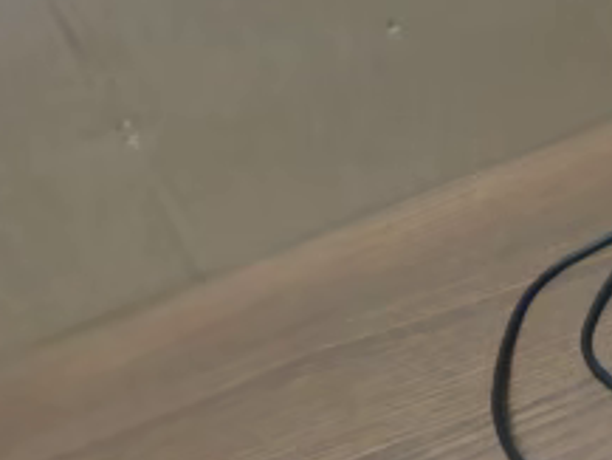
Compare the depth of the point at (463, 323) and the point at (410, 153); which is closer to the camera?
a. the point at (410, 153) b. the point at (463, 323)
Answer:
b. the point at (463, 323)
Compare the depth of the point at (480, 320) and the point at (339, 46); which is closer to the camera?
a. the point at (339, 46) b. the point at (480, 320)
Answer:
b. the point at (480, 320)
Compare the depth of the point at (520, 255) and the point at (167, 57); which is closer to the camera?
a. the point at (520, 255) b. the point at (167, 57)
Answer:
a. the point at (520, 255)
